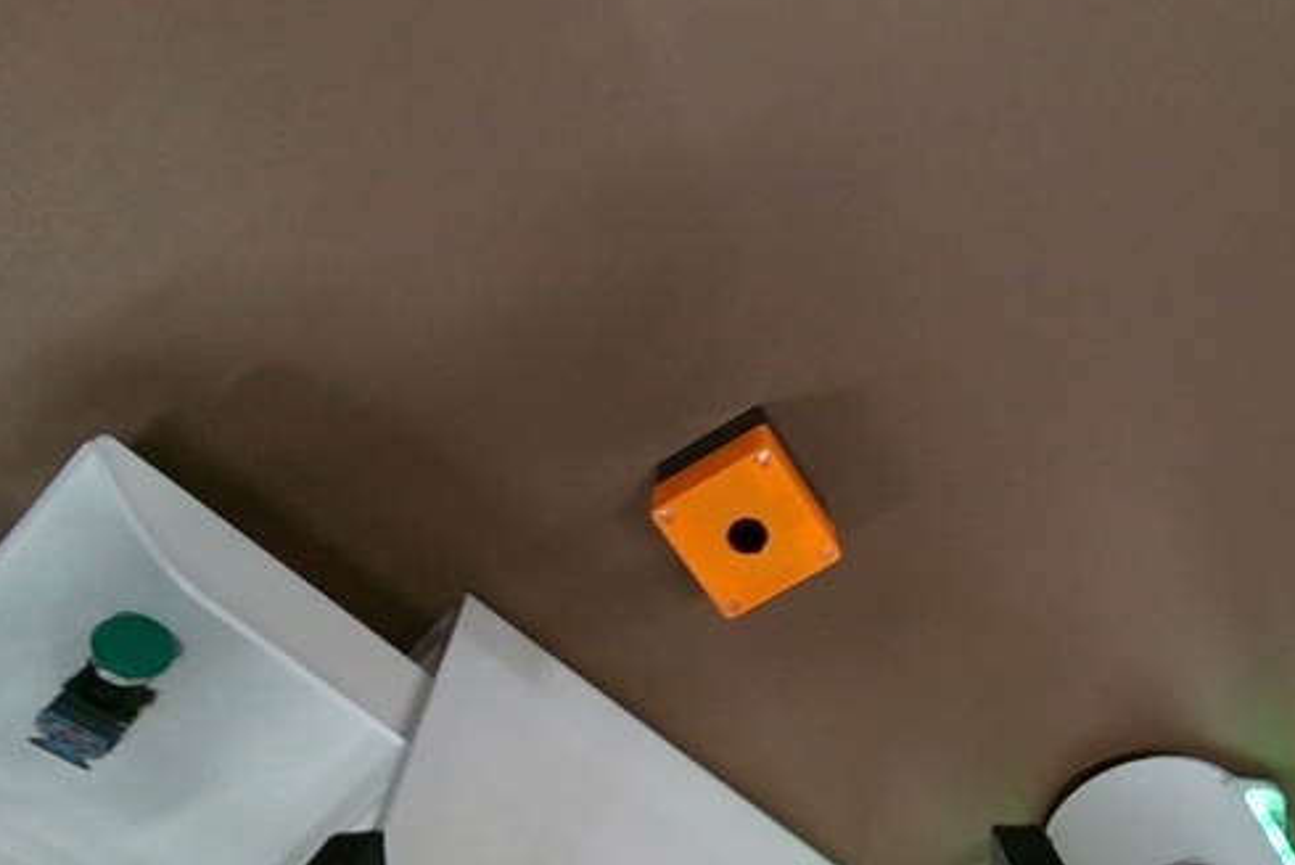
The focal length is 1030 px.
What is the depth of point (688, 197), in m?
0.528
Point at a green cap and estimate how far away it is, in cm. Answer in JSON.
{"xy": [130, 644], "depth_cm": 52.2}
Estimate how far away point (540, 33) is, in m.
0.493
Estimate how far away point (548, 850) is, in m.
0.500
